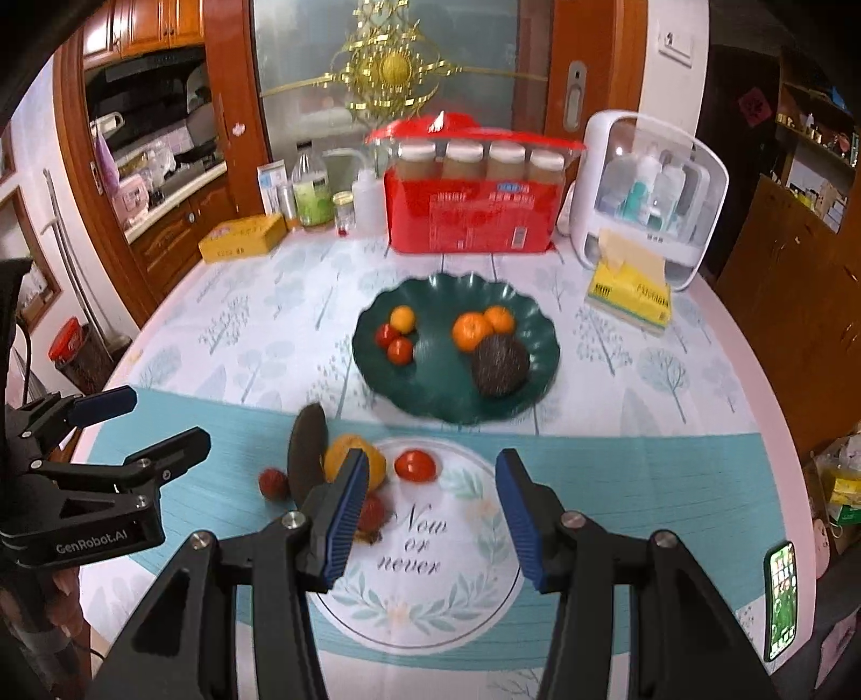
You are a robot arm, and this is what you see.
To get the small yellow fruit located at x=378, y=465 to the position of the green plate located at x=435, y=387, move it in camera terms 0.049 m to the right, 0.061 m up and 0.089 m forward.
To get to the spot where the white appliance located at x=650, y=183 is, the green plate located at x=435, y=387 should go, by the camera's axes, 0.391 m to the right, 0.356 m up and 0.070 m forward.
In this picture, the white appliance located at x=650, y=183 is positioned, with respect to the tomato located at x=414, y=465, to the right.
toward the white appliance located at x=650, y=183, the camera-relative depth direction for the tomato located at x=414, y=465: farther
